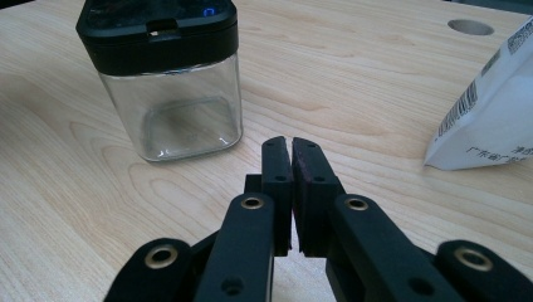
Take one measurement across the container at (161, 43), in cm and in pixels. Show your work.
Real size ≈ 6.7 cm
Edges: (102, 81), (237, 75)
Size in the image = sqrt((237 - 102)^2 + (81 - 75)^2) = 135 px
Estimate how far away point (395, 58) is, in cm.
27.5
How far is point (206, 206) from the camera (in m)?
0.16
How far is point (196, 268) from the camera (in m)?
0.06
